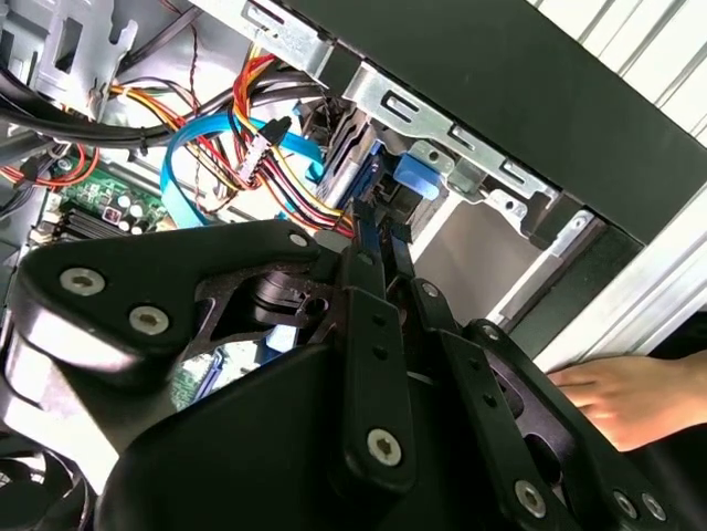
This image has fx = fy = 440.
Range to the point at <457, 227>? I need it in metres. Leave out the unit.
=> 0.291
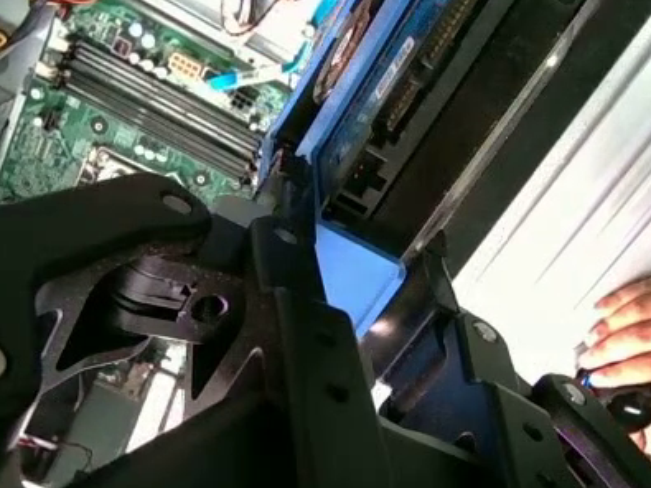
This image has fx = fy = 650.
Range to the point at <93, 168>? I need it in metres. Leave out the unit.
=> 0.445
